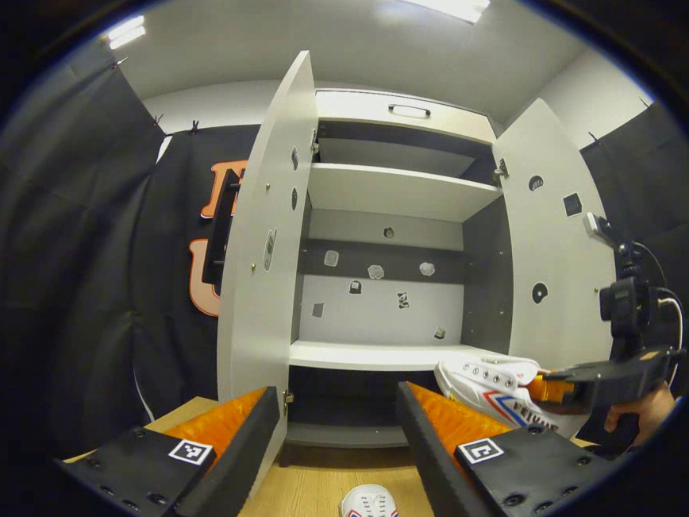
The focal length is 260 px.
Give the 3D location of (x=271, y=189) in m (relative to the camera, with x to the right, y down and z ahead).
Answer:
(-0.081, -0.089, 0.267)

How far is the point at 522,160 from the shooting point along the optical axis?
1.353 feet

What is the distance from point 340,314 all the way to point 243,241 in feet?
1.640

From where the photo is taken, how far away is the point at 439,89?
159.4 cm

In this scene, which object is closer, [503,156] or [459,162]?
[503,156]

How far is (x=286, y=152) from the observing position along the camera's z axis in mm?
313

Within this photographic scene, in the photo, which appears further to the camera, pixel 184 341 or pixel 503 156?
pixel 184 341

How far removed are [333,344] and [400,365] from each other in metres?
0.240

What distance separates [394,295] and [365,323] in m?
0.117

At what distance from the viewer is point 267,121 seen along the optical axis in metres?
0.242

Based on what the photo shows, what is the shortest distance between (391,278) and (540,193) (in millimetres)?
450

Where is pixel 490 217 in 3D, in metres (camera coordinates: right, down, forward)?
(0.374, -0.125, 0.570)

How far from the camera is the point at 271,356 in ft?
0.938

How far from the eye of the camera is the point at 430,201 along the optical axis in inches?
24.73

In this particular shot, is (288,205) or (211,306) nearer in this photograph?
(288,205)

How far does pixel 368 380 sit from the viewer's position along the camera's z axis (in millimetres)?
638

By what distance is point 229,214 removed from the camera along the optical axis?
0.249 metres

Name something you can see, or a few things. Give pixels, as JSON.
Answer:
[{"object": "dark bottom shelf", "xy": [347, 436]}]
